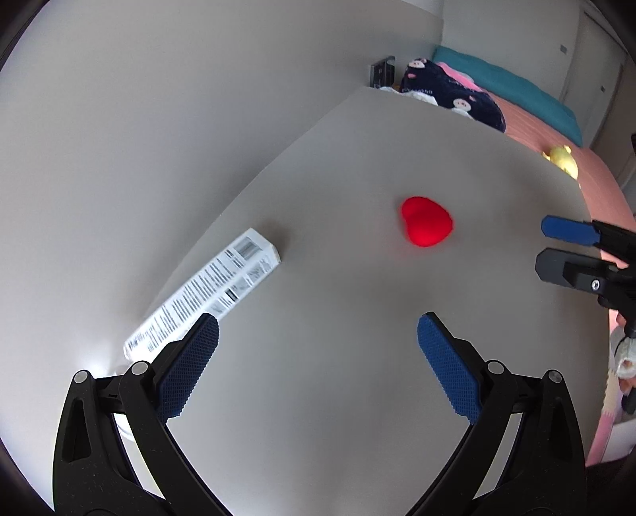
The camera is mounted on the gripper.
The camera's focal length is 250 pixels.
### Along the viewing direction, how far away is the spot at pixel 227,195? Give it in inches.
Roughly 9.0 in from the viewpoint.

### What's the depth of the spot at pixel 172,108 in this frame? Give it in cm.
Roughly 13.3 cm.

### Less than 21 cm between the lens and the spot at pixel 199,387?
Yes.

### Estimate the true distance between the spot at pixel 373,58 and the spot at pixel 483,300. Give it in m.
Estimated: 0.499 m.

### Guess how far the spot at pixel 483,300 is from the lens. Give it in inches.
It's 6.8 in away.

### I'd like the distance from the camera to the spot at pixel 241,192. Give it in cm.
It's about 24.5 cm away.

